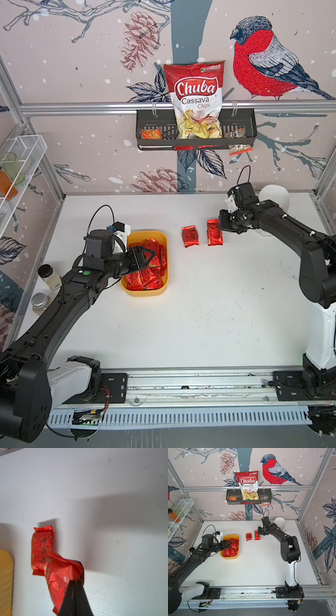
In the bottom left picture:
Operator: Guess how far the pinched tea bag at pixel (61, 574) is from the lens. In metres, please.
Robot: 0.093 m
Operator: Is the storage box at pixel (0, 571) farther from the camera than the point at (22, 574)? Yes or no?
Robot: No
Operator: Assess if the point at (108, 547) is at a larger distance from the camera than the point at (38, 454). Yes or no?
Robot: No
Operator: How far is the loose tea bag at pixel (41, 547) from me, looking through this camera in metres?
Robot: 0.188 m
Operator: Distance from the loose tea bag at pixel (41, 547) to the pinched tea bag at pixel (61, 574) in metres?
Robot: 0.117 m
Operator: Would you say the point at (57, 525) lies more than 0.4 m from where the camera is? Yes or no?
Robot: No
Operator: Please tell me the depth of the point at (114, 554) as seen from the camera. In metres, please.
Robot: 0.173 m
Operator: What is the true 3D distance from the point at (108, 547) to the storage box at pixel (0, 571) in metres?
Robot: 0.237 m
